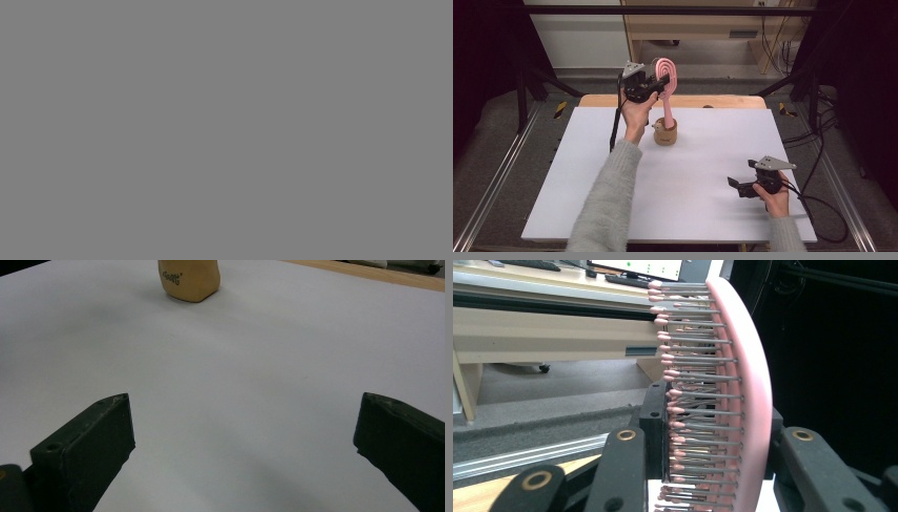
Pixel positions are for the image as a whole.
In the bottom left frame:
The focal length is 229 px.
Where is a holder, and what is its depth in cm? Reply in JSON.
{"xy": [190, 279], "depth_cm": 28.4}
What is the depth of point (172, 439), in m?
0.170
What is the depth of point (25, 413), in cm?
20.0
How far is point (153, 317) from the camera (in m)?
0.294
